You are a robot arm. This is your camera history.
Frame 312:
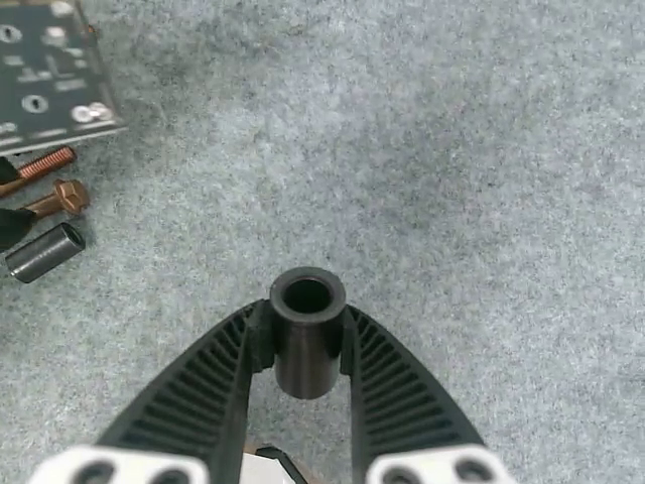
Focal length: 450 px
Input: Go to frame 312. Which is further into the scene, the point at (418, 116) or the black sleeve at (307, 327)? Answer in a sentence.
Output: The point at (418, 116) is farther.
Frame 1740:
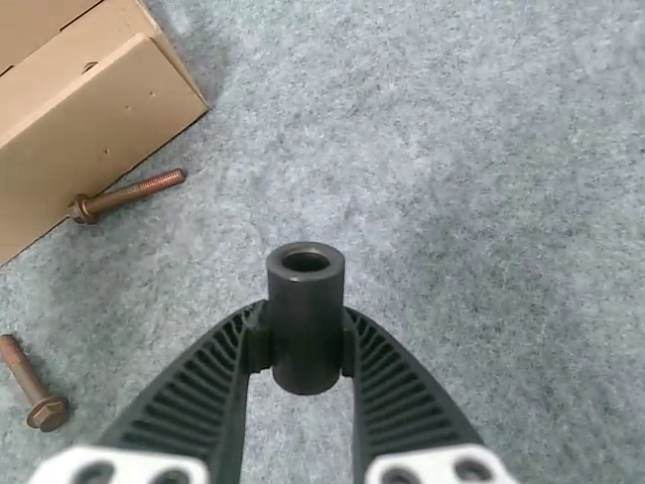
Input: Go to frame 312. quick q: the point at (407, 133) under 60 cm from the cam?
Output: Yes
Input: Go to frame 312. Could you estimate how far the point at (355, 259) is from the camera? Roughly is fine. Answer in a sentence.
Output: I'd estimate 28 cm.
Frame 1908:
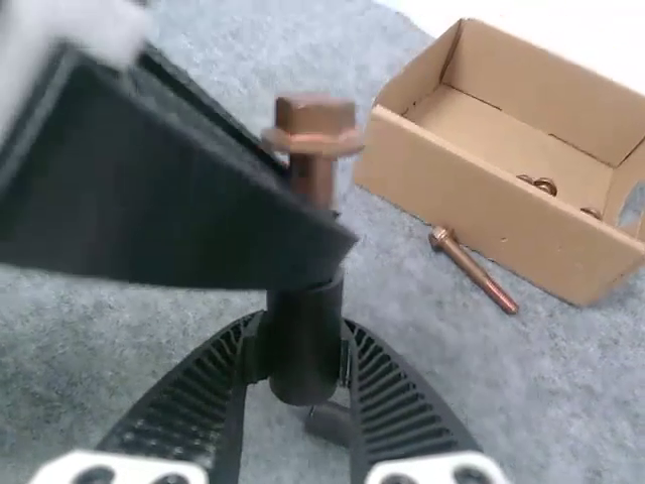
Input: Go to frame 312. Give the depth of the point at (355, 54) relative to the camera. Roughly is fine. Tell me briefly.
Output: Looks like 28 cm.
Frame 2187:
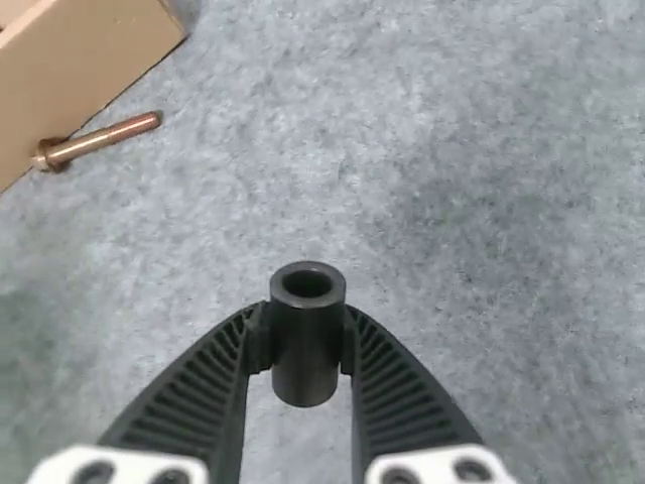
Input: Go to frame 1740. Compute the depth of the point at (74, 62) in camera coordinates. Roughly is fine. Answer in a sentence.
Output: It's roughly 37 cm from the lens.
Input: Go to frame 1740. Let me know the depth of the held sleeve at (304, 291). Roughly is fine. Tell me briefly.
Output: Approximately 11 cm.
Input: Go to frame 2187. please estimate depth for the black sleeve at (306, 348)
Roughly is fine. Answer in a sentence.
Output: The camera is 12 cm from the black sleeve at (306, 348).
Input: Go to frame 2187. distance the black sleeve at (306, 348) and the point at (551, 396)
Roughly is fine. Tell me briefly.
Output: Around 13 cm.
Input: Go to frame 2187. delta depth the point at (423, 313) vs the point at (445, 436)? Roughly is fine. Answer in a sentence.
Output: The point at (423, 313) is farther by 13 cm.
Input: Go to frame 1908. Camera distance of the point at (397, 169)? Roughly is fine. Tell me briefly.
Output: Looks like 32 cm.
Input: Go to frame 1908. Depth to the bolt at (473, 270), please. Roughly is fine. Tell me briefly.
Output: About 31 cm.
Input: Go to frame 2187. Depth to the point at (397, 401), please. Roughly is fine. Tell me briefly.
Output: 9 cm, roughly.
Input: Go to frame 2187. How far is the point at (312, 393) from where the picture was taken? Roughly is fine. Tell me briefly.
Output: Looks like 13 cm.
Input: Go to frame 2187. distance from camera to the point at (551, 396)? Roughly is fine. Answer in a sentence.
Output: Its depth is about 20 cm.
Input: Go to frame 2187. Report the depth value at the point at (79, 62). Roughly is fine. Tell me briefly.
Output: Approximately 24 cm.
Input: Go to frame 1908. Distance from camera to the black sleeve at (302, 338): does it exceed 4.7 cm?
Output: Yes
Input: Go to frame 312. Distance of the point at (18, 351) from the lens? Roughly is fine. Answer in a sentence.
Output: It's 25 cm away.
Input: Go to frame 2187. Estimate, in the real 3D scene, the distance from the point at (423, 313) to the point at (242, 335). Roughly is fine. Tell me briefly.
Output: Roughly 12 cm.
